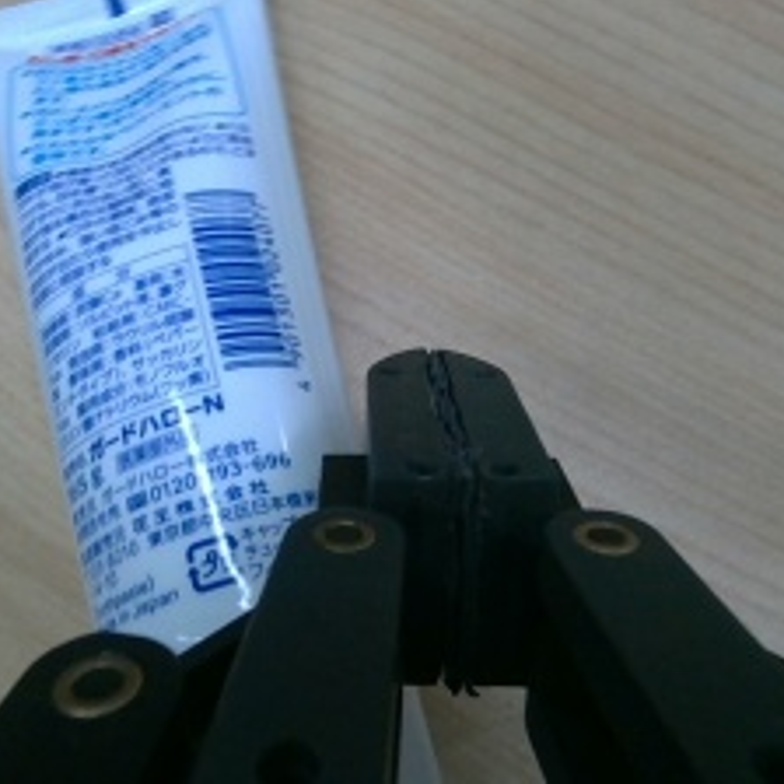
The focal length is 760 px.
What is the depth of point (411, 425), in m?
0.088
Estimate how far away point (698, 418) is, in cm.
13.5
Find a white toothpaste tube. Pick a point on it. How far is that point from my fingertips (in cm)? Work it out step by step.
Where the fingertips would meet: pixel (426, 407), depth: about 11.2 cm
White toothpaste tube: pixel (127, 82), depth: about 14.2 cm
Ahead = object depth - fingertip depth = 14.2 - 11.2 = 3.0 cm
Right of the fingertips: about -5.3 cm
Down from the fingertips: about -5.9 cm
Straight-line distance = sqrt(ahead^2 + right^2 + down^2) = sqrt(3.0^2 + (-5.3)^2 + (-5.9)^2) = 8.5 cm
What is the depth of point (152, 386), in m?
0.122
